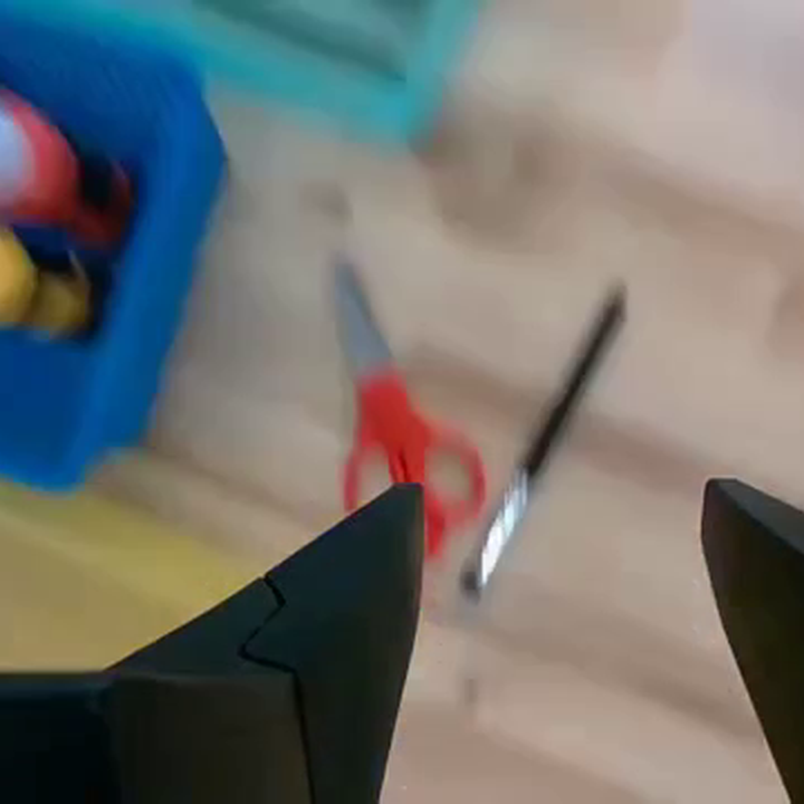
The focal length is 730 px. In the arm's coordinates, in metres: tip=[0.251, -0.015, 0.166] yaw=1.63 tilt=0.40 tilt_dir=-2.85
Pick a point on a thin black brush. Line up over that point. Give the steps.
Thin black brush: at (548, 436)
Going straight down, the gripper lands at: (581, 459)
Gap right in the picture ~ -0.014 m
Gap up in the picture ~ 0.009 m
Picture right, in the arm's axes = (cos(yaw), sin(yaw)) = (cos(1.63), sin(1.63)) = (-0.059, 0.998)
Picture up, in the arm's axes = (-sin(yaw), cos(yaw)) = (-0.998, -0.059)
Move = gap right * picture right + gap up * picture up = -0.014 * (-0.059, 0.998) + 0.009 * (-0.998, -0.059) = (-0.008, -0.015) m
Target = tip + move = (0.251, -0.015) + (-0.008, -0.015) = (0.243, -0.030) m
Distance to move = sqrt((-0.008)**2 + (-0.015)**2) = 0.017 m
Already lined up (within 0.02 m)? 0.017 < 0.02, so yes
